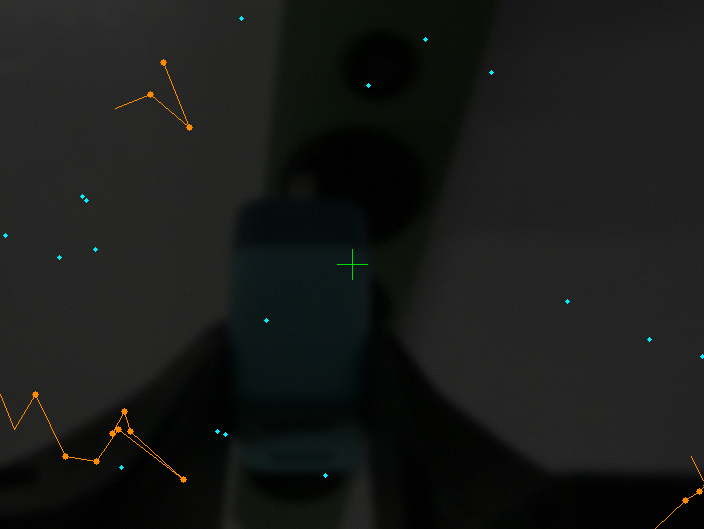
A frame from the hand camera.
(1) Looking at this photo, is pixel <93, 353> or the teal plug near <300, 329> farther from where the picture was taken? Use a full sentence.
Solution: Between pixel <93, 353> and the teal plug near <300, 329>, the object deeper in the scene is pixel <93, 353>.
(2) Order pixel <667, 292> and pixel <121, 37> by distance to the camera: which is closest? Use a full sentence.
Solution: Checking pixel <667, 292> against pixel <121, 37>, the one with less depth is pixel <121, 37>.
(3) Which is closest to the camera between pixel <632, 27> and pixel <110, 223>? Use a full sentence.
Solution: Of the two, pixel <632, 27> and pixel <110, 223>, the one nearest the camera is pixel <632, 27>.
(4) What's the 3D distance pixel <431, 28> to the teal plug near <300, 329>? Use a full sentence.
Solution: Going straight from pixel <431, 28> to the teal plug near <300, 329> covers 7.1cm.
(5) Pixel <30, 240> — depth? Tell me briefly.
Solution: The z-distance from the camera to pixel <30, 240> is 23.4cm.
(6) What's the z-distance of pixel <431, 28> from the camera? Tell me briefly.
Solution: From the viewpoint of this photo, pixel <431, 28> is 15.6cm away.
